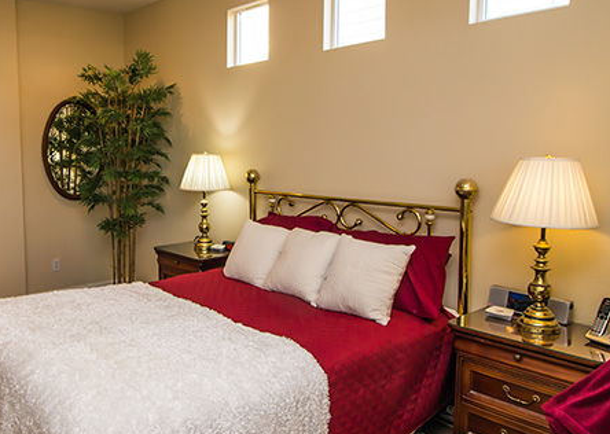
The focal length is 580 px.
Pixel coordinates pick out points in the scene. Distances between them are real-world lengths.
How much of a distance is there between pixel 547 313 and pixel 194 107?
129 inches

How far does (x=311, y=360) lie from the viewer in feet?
7.18

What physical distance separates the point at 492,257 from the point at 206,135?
2614mm

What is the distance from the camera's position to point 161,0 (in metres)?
5.06

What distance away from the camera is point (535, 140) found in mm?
2799

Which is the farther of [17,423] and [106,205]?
[106,205]

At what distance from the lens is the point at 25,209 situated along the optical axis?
16.4ft

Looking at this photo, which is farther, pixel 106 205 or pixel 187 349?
pixel 106 205

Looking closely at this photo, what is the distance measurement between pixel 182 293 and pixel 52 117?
9.29 feet

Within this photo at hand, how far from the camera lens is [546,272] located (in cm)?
258

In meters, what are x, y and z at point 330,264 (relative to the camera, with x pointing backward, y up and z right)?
(-3.07, -0.25, 0.13)

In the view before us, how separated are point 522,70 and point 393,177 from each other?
0.87 m

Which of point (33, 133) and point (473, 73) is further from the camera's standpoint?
point (33, 133)

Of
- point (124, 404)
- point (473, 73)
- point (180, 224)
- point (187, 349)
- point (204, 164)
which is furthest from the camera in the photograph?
point (180, 224)

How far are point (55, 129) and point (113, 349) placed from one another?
3.57 meters

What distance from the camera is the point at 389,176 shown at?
11.1 ft

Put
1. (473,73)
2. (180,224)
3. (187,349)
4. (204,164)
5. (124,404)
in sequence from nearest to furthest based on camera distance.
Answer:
(124,404) < (187,349) < (473,73) < (204,164) < (180,224)

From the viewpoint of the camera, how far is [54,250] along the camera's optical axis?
522cm

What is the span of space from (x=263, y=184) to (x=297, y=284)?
1.33 m

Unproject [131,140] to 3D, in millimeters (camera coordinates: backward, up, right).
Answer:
(-4964, 653, -1500)

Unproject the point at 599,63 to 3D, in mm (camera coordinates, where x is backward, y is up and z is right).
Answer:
(-2590, 645, 1245)

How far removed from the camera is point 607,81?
257 cm

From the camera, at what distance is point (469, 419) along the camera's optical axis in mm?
2612
